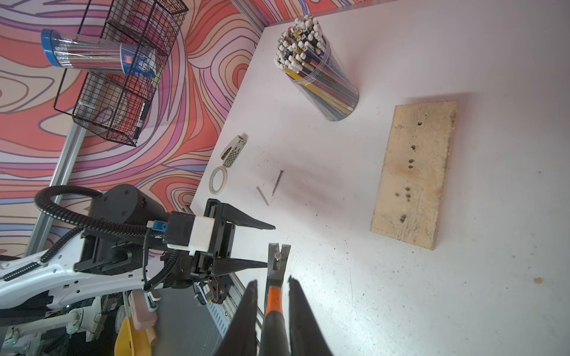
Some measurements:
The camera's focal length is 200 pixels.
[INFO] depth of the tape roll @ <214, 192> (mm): 697
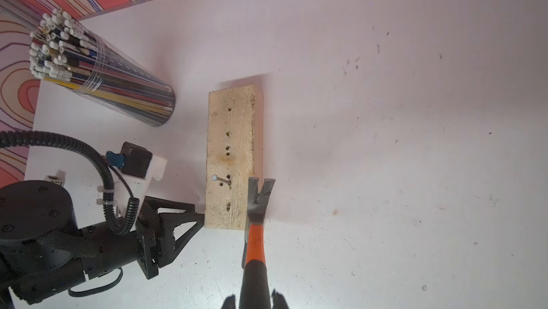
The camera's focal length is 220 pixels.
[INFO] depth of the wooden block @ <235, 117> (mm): 340
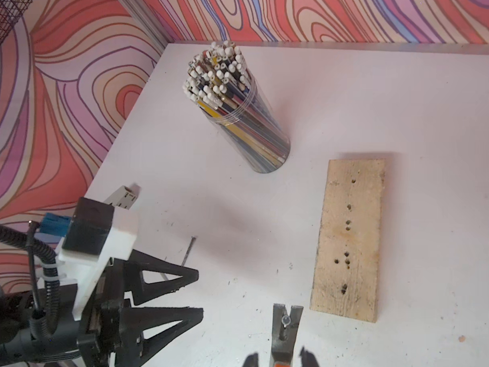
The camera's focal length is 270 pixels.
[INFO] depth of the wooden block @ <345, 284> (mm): 339
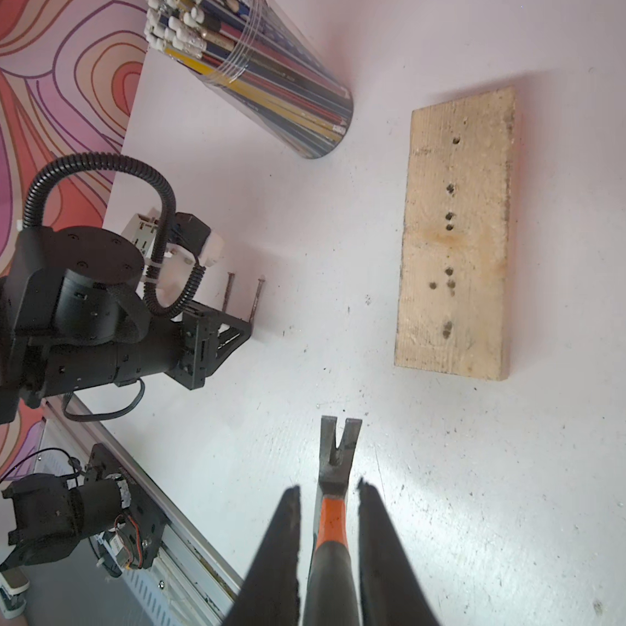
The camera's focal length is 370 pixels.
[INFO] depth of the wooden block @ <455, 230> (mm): 283
